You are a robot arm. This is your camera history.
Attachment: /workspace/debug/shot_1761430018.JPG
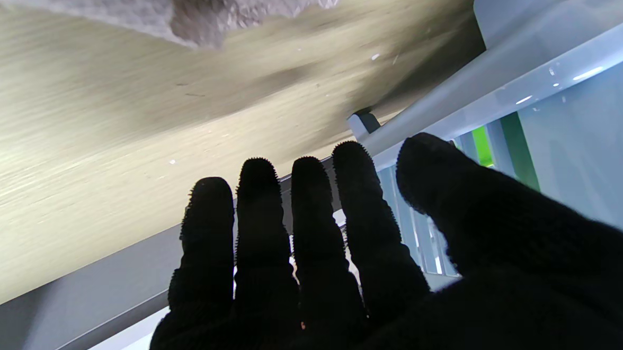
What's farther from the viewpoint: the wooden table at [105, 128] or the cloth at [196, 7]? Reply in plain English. The wooden table, it's more distant.
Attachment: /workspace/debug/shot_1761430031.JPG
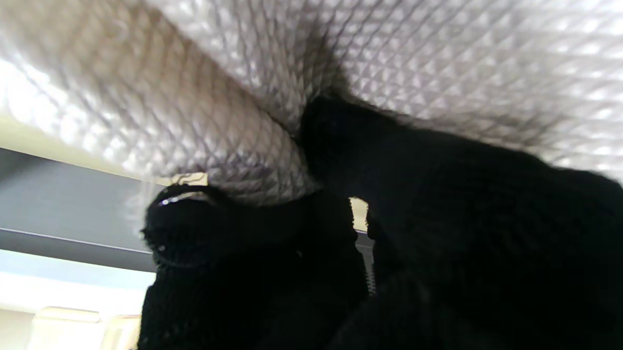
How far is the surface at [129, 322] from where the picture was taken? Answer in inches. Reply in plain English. Maybe 15.8 inches.
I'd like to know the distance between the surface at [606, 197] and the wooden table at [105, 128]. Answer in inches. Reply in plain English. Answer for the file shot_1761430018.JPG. 8.7 inches or so.
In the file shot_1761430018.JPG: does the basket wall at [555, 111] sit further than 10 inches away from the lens No
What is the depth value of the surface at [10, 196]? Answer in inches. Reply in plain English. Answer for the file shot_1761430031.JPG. 16.4 inches from the camera.
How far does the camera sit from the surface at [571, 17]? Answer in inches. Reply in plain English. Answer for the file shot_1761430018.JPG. Approximately 5.0 inches.
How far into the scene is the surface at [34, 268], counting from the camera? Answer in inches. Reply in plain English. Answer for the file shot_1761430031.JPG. It's about 14.9 inches away.
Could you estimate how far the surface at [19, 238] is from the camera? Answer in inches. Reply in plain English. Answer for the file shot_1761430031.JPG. Roughly 15.6 inches.
